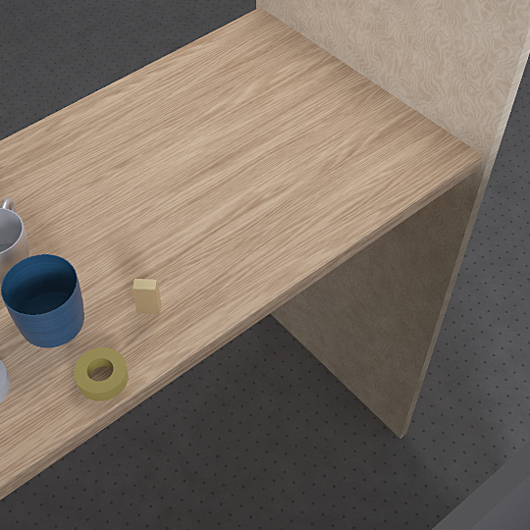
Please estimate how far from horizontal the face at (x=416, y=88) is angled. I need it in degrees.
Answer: approx. 90°
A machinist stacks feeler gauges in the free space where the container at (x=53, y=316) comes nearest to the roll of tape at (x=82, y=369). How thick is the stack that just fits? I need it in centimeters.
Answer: approx. 3.7 centimetres
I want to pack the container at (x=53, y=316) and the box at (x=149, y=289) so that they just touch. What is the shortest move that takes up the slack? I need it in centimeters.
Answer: approx. 6.4 centimetres
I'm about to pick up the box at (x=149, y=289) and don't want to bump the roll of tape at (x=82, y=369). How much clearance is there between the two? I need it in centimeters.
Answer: approx. 6.9 centimetres
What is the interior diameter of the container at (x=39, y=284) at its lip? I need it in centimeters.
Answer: approx. 9.1 centimetres
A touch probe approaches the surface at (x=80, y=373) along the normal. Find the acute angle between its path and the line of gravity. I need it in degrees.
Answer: approx. 0°
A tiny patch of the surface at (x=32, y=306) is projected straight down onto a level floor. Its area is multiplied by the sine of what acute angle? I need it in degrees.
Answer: approx. 89°
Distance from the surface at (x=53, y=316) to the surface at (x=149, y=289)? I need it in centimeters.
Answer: approx. 12.1 centimetres
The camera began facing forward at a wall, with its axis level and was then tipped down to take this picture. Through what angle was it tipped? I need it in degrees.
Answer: approx. 52°
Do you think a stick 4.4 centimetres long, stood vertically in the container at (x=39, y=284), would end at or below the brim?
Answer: yep
